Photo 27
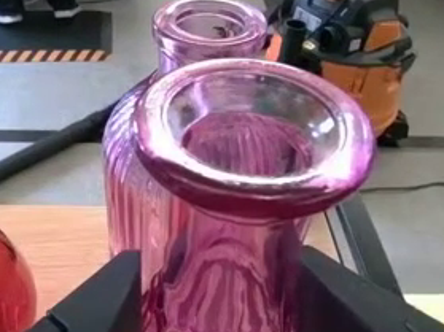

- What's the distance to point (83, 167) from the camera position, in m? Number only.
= 1.75
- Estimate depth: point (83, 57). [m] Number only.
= 2.29
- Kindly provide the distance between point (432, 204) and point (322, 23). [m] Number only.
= 0.76
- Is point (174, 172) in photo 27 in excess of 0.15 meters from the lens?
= no
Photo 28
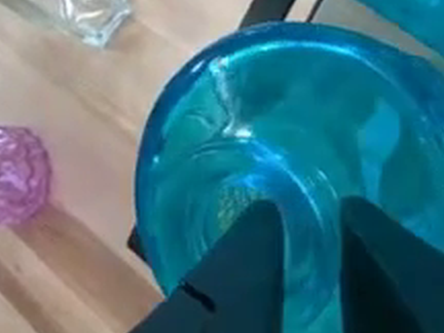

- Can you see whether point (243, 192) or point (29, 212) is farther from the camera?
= point (29, 212)
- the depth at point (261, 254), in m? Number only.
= 0.08
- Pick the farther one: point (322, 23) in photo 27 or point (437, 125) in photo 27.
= point (437, 125) in photo 27
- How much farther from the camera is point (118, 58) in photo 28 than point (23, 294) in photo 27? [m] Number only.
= 0.25
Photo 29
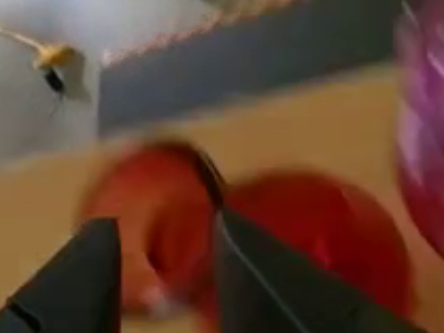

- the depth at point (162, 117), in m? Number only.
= 1.60
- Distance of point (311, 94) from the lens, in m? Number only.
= 0.27
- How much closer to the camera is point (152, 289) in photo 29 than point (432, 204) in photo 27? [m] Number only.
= 1.70
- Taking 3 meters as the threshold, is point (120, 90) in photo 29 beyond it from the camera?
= no
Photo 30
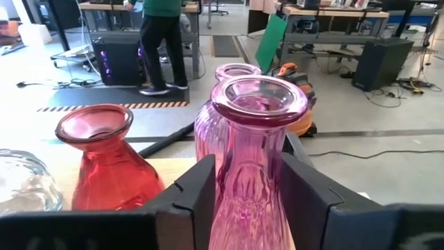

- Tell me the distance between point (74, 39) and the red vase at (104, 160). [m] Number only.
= 4.10
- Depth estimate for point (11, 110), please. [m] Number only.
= 2.16
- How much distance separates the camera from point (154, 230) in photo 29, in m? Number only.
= 0.16
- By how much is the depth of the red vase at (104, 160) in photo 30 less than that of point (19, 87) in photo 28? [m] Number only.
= 0.34
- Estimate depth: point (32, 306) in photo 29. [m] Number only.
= 0.07
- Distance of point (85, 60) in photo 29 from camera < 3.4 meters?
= yes
